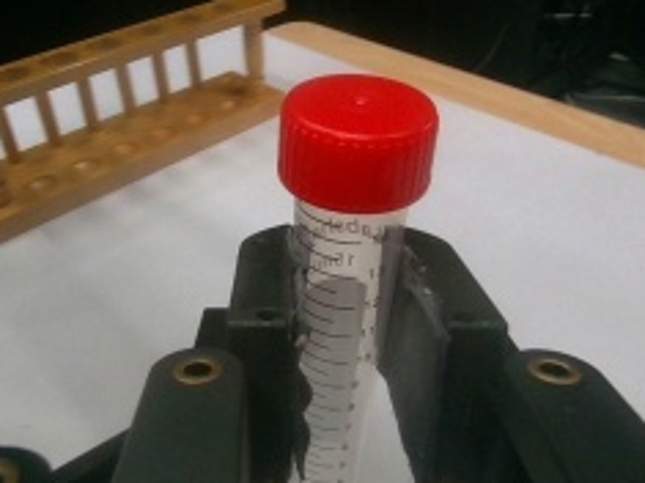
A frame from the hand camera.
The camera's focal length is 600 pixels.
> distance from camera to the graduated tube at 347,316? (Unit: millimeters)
81 millimeters.
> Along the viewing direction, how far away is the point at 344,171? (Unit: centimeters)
6 centimeters.
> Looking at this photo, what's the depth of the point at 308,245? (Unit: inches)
3 inches.
